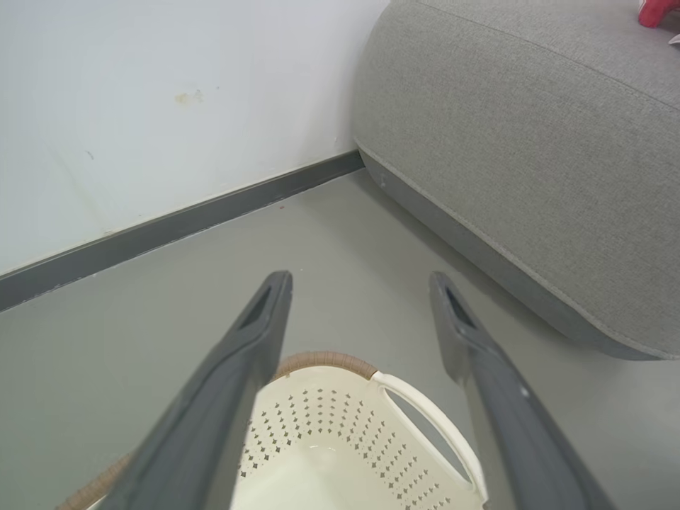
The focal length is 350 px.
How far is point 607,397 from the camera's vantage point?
1.412 feet

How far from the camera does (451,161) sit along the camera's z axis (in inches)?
17.59

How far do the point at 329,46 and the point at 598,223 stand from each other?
43.7cm

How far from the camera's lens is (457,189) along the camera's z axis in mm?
456

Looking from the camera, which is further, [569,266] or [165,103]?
[165,103]

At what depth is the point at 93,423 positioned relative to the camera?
0.377m

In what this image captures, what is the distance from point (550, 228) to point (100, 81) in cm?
51.9

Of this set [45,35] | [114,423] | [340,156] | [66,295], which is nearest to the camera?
[45,35]

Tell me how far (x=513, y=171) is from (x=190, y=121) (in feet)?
1.348

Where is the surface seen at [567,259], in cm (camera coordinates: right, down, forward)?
(25.5, 0.5, 37.0)

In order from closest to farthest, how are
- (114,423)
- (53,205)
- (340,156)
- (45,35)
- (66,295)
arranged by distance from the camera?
1. (45,35)
2. (114,423)
3. (53,205)
4. (66,295)
5. (340,156)

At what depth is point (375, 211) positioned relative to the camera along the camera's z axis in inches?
25.43

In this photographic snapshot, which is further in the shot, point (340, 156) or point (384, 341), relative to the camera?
point (340, 156)

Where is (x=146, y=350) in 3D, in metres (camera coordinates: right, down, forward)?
(-0.244, 0.122, 0.438)

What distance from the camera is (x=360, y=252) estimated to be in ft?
1.896

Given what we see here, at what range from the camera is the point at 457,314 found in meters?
0.111

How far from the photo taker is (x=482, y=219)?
1.447 ft

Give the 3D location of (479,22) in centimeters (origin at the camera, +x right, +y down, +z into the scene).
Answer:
(15.6, -26.0, 38.2)

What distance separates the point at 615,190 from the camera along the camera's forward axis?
31.3 cm

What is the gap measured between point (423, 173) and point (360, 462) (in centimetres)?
37.5

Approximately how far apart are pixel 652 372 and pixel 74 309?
0.817 metres

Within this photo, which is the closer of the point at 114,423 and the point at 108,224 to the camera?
the point at 114,423

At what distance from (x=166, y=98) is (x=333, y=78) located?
0.258 metres
